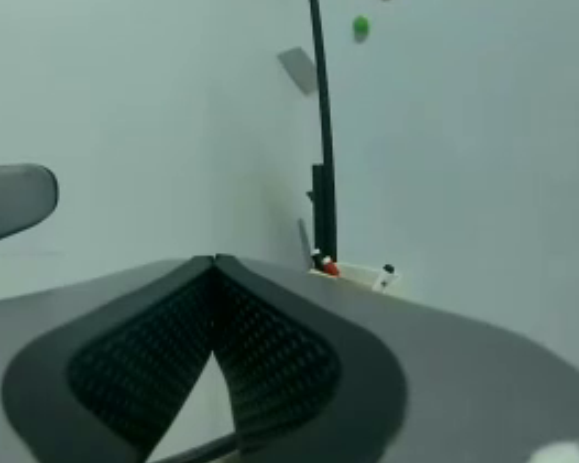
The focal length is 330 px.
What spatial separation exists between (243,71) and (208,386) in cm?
113.1

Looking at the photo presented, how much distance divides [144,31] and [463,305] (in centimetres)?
107.7

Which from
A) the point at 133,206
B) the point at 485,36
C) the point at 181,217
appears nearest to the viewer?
the point at 485,36

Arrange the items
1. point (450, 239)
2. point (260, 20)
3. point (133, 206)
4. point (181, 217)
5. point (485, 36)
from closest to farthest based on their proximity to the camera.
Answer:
point (485, 36), point (450, 239), point (133, 206), point (181, 217), point (260, 20)

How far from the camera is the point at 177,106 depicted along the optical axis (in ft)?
3.217

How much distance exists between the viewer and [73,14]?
0.695m

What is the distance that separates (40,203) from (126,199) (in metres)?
0.887

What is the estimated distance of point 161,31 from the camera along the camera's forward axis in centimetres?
89.7

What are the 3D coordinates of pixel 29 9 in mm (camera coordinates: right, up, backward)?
(-732, 562, -606)

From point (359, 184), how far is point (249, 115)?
78.4 cm

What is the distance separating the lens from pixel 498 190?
403 mm

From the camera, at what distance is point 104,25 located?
767 mm

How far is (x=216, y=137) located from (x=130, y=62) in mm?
390

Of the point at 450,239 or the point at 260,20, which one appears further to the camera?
the point at 260,20

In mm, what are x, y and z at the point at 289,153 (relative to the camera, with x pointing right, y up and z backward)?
(4, 310, -1339)

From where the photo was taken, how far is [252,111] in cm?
119.0

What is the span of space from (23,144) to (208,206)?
1.981 ft

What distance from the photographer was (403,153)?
1.563 ft

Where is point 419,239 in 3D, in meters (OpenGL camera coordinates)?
(0.183, -0.017, -0.488)

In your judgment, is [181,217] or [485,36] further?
[181,217]

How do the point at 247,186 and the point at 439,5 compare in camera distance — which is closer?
the point at 439,5

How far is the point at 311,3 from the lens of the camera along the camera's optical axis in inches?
20.32

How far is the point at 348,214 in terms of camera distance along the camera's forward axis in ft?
1.834
